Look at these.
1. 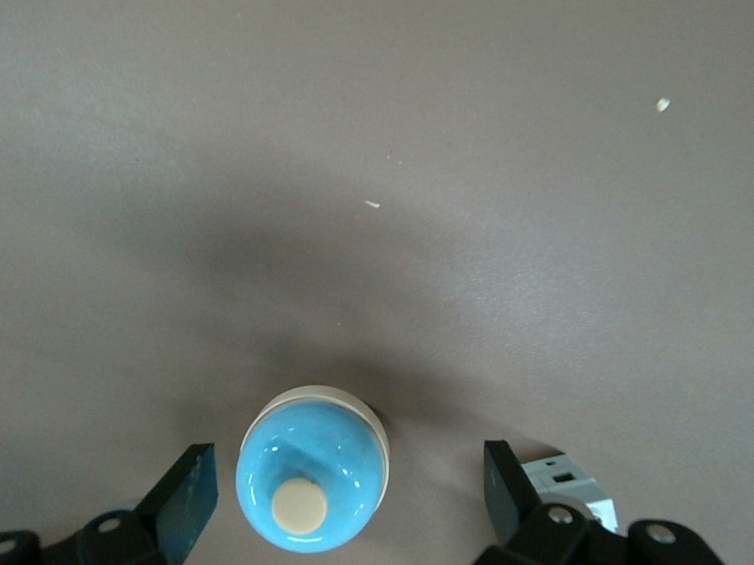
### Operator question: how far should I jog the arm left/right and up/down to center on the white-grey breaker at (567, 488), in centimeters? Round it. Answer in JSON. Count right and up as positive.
{"right_cm": 8, "up_cm": -2}

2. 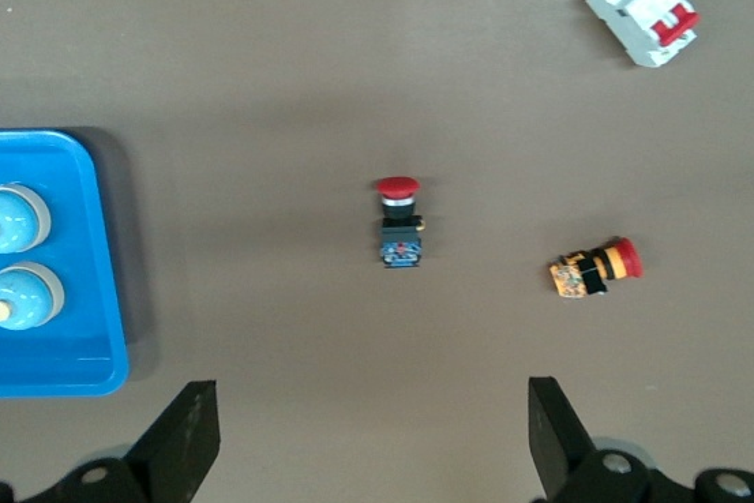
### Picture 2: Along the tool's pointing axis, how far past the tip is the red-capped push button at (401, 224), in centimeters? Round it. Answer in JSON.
{"value_cm": 31}

